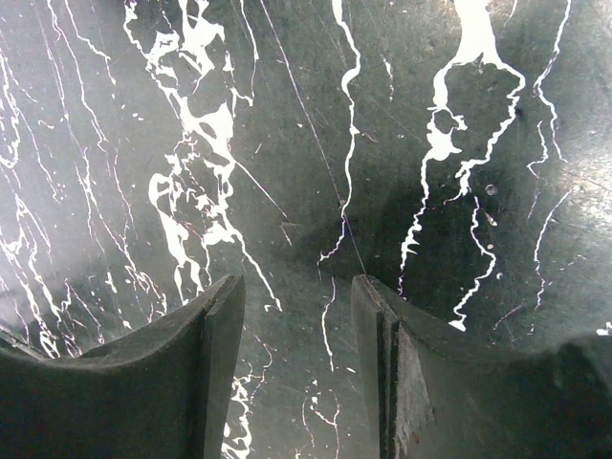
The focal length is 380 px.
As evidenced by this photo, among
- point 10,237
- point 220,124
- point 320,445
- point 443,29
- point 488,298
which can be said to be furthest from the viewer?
point 10,237

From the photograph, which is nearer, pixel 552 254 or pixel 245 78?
pixel 552 254

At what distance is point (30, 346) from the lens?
1.244 feet

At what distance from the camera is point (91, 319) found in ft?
0.942

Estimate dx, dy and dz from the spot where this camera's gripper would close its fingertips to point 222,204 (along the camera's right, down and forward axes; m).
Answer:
(-0.030, -0.030, 0.023)

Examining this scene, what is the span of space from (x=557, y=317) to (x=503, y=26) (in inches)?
3.60

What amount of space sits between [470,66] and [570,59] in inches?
0.92

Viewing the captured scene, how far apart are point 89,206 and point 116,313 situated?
0.272 feet

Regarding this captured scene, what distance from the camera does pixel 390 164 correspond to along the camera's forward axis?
12.8 cm

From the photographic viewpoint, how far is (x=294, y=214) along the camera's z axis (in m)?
0.155

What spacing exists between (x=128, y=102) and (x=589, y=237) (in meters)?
0.188

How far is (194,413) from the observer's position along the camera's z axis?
0.089m

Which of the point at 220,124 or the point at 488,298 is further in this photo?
the point at 220,124

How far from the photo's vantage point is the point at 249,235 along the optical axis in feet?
0.564

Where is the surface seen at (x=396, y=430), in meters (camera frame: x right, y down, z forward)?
(0.024, 0.053, 0.100)

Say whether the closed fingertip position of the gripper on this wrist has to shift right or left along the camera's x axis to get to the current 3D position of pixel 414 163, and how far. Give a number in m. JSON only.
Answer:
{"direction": "right", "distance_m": 0.044}

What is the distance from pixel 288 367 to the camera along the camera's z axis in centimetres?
19.8

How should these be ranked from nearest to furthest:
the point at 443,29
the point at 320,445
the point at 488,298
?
the point at 443,29, the point at 488,298, the point at 320,445

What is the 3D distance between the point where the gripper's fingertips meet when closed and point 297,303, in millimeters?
31

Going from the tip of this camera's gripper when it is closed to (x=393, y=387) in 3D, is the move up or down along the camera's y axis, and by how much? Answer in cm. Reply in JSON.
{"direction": "down", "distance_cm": 2.6}

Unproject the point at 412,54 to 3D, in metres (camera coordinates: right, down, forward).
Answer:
(0.031, -0.053, 0.111)

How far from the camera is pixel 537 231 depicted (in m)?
0.115

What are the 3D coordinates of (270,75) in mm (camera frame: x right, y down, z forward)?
(-13, -57, 135)

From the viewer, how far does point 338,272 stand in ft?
0.515

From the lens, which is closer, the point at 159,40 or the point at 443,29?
the point at 443,29

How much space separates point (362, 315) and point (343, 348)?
37 mm

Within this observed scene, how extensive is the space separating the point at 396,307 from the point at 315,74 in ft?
0.265
